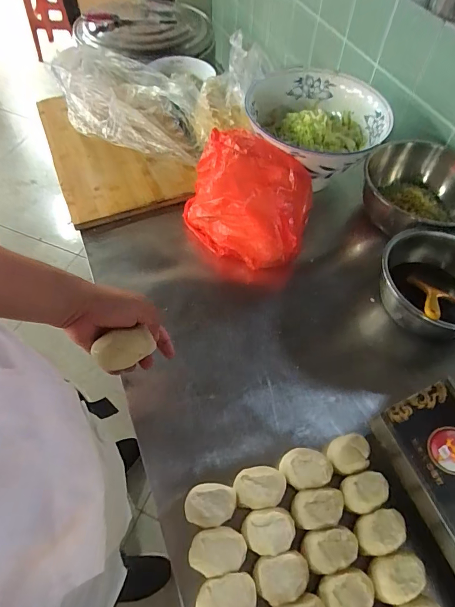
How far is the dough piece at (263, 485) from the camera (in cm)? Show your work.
Endpoints: (232, 487), (286, 487)
Physical size ~ 7.3 cm
Size in the image = 286 - 232 = 54 px
Focal length ~ 370 px
Depth = focal length * physical size / size in the image = 370 * 7.3 / 54 = 50.0 cm
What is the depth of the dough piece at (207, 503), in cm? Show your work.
Endpoints: (183, 506), (236, 506)
Physical size ~ 7.0 cm
Size in the image = 236 - 183 = 53 px
Depth = focal length * physical size / size in the image = 370 * 7.0 / 53 = 48.9 cm
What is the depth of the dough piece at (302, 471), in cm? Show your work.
Endpoints: (278, 469), (333, 469)
Physical size ~ 7.7 cm
Size in the image = 333 - 278 = 55 px
Depth = focal length * physical size / size in the image = 370 * 7.7 / 55 = 51.8 cm
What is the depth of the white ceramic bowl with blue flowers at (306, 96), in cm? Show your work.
Endpoints: (268, 74), (355, 164)
Physical size ~ 27.6 cm
Size in the image = sqrt((355 - 268)**2 + (164 - 74)**2) = 125 px
Depth = focal length * physical size / size in the image = 370 * 27.6 / 125 = 81.7 cm
